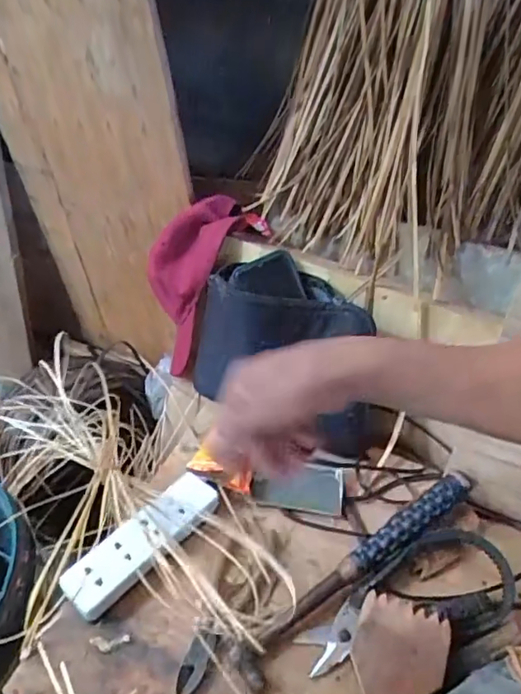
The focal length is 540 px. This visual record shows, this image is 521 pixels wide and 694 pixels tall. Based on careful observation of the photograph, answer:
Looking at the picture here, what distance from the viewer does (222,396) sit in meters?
0.68

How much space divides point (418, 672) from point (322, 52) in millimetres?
704

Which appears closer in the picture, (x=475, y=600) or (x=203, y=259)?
(x=475, y=600)

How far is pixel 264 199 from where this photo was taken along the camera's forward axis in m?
0.72

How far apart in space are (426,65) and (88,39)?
0.44 metres

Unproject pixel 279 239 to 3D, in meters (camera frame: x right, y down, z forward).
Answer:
(0.026, -0.150, 0.747)

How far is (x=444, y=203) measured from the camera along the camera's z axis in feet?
2.23

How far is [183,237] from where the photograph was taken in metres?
0.73

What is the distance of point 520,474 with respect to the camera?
23.64 inches

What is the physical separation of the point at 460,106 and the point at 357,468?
45.7 centimetres

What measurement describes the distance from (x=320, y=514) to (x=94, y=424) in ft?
0.97

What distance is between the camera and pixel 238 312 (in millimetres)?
603

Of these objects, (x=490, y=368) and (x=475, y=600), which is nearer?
(x=490, y=368)

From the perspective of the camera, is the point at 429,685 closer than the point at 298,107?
Yes

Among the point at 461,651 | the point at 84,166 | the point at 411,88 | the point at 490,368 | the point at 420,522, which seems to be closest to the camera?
the point at 490,368

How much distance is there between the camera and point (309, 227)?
73.8 cm

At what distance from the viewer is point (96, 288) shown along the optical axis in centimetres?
108.9

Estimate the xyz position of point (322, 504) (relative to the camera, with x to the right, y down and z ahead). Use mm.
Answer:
(69, 174, 594)

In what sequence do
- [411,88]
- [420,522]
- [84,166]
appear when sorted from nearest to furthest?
[420,522] → [411,88] → [84,166]

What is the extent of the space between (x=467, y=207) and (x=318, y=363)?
42.8cm

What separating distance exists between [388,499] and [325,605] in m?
0.15

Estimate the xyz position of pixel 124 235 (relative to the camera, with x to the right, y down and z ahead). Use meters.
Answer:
(-0.244, -0.200, 0.957)

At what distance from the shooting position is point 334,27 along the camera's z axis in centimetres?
68.1
